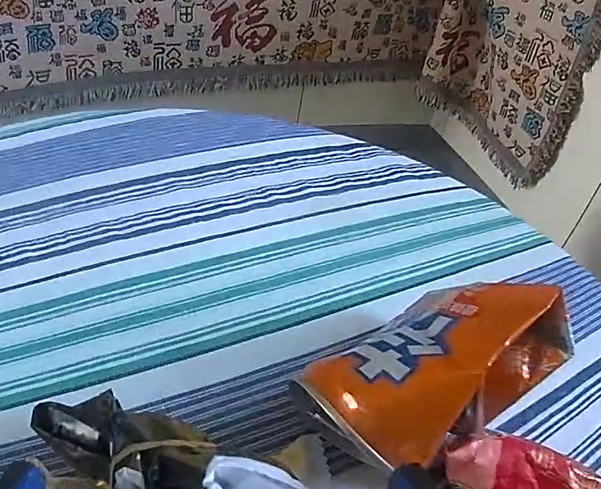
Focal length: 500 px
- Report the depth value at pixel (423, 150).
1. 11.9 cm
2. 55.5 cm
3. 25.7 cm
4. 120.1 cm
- 4
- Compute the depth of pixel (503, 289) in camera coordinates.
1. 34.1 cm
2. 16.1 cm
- 2
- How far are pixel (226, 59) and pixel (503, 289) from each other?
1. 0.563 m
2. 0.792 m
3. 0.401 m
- 2
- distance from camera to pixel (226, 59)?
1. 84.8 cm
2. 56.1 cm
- 1
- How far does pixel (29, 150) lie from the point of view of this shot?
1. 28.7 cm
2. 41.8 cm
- 1
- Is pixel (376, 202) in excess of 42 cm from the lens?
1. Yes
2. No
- 2
